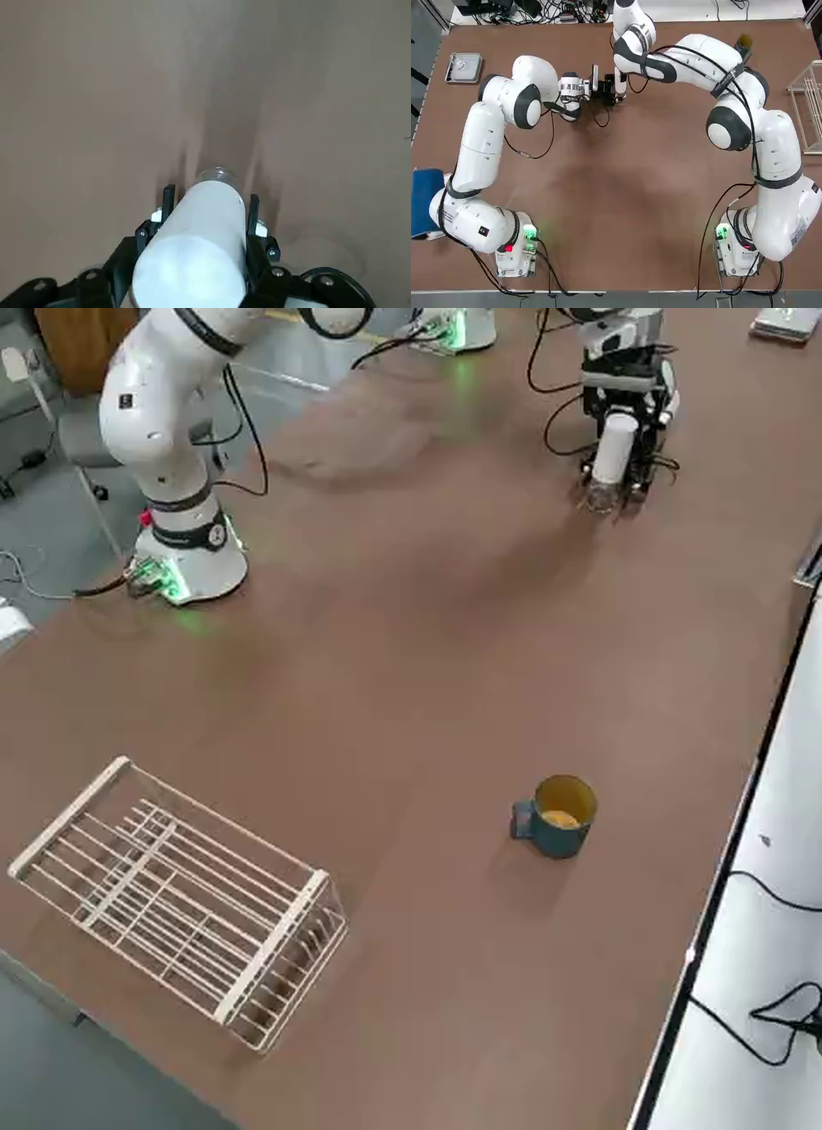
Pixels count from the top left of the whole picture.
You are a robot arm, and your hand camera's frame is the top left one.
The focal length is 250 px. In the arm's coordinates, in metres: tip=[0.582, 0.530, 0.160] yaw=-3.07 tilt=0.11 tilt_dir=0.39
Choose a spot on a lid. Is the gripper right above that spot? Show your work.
Lid: at (192, 251)
Where the gripper would land: (192, 242)
Gap right in the image ≈ 0.007 m
Gap up in the image ≈ 0.016 m (measured in the arm's xy plane; from this camera angle, the point appears below the landing spot)
Image right, in the arm's axes = (cos(yaw), sin(yaw)) = (cos(-3.07), sin(-3.07)) = (-0.997, -0.072)
Image up, in the arm's axes = (-sin(yaw), cos(yaw)) = (0.072, -0.997)
Move = gap right * image right + gap up * image up = 0.007 * (-0.997, -0.072) + 0.016 * (0.072, -0.997) = (-0.006, -0.016) m
New position = tip + move = (0.582, 0.530) + (-0.006, -0.016) = (0.576, 0.514) m
Distance to move = sqrt((-0.006)^2 + (-0.016)^2) = 0.017 m
Lined up (within 0.02 m)? 0.017 < 0.02, so yes
